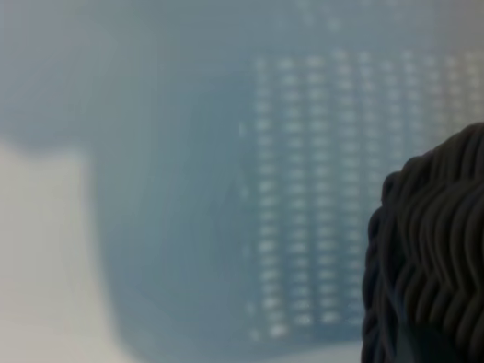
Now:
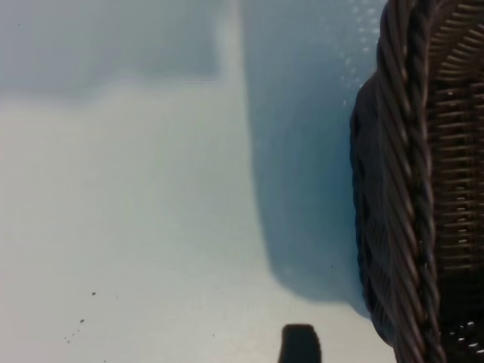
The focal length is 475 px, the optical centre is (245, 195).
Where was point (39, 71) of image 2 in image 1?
out of view
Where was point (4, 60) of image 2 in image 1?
out of view
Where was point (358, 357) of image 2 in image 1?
out of view
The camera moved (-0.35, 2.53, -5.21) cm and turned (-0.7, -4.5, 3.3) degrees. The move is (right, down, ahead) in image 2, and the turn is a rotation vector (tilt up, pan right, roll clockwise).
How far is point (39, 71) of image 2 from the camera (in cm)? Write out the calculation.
In image 1: out of view, so can't triangulate
Depth ≈ 29.2 cm
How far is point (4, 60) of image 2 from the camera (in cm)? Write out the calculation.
In image 1: out of view, so can't triangulate
Depth ≈ 28.8 cm
